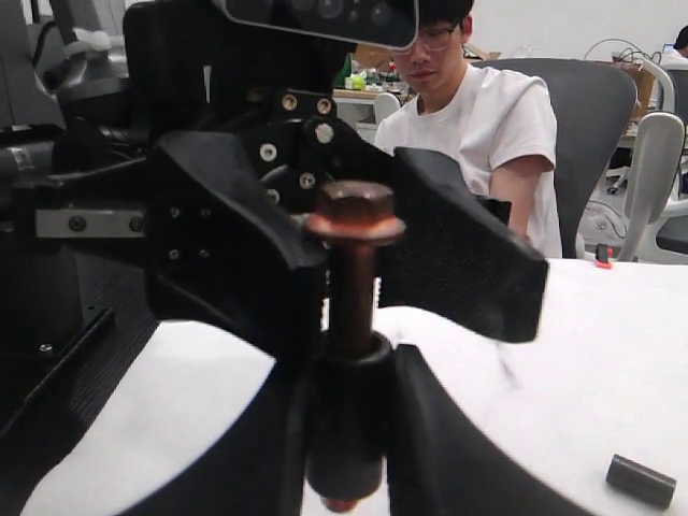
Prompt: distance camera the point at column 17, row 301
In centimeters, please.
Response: approximately 35.6 centimeters

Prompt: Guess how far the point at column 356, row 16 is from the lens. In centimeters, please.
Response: approximately 18.3 centimeters

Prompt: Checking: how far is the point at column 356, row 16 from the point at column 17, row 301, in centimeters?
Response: approximately 30.9 centimeters

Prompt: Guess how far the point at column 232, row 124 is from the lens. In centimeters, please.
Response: approximately 18.4 centimeters

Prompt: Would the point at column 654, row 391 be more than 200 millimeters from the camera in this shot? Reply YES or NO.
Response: YES

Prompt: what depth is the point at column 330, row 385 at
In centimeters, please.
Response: approximately 10.2 centimeters

